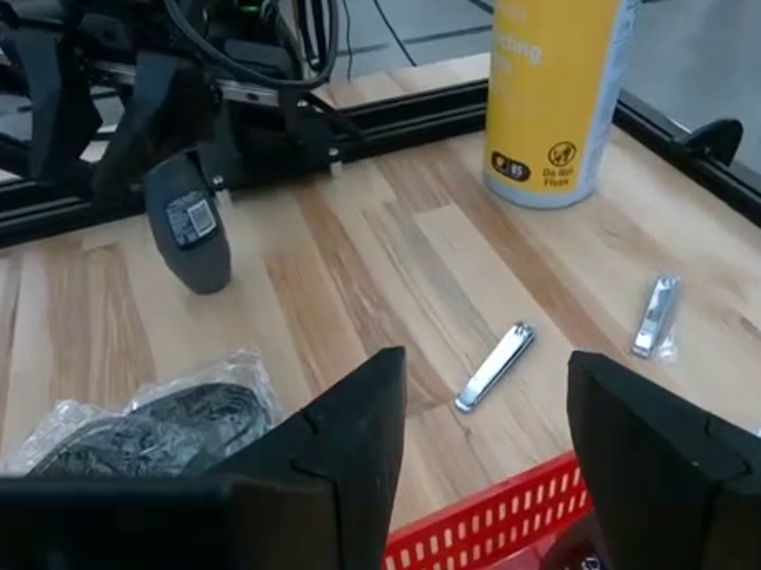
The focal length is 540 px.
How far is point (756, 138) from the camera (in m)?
2.266
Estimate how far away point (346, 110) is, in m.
0.579
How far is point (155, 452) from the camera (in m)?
0.280
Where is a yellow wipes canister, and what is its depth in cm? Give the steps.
Location: (565, 75)
Opposite edges: (488, 84), (618, 93)
Apparent size = √((618 − 488)² + (93 − 84)²) = 130 px
Real size ≈ 10.2 cm
Distance = focal length × real size / apparent size = 540 × 10.2 / 130 = 42.4 cm
